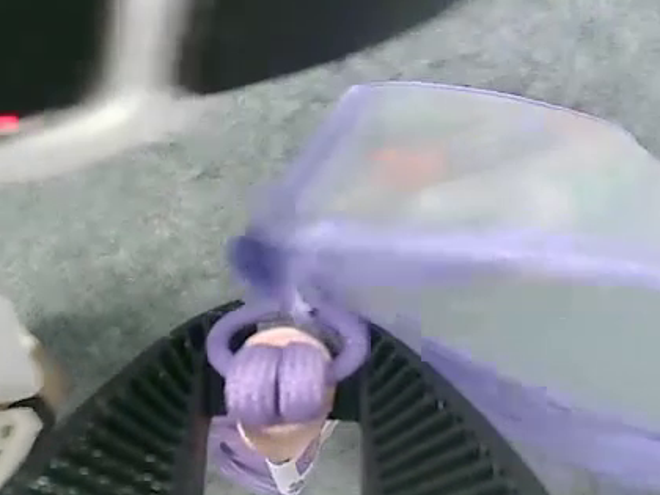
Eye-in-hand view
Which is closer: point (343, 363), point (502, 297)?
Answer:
point (343, 363)
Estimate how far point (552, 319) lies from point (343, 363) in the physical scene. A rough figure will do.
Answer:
18 cm
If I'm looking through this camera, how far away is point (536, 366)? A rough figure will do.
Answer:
28 cm
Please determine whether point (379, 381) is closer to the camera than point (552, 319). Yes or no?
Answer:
yes
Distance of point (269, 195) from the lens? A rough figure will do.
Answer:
31 cm
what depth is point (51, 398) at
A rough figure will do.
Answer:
29 cm
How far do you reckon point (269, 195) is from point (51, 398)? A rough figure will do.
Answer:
12 cm
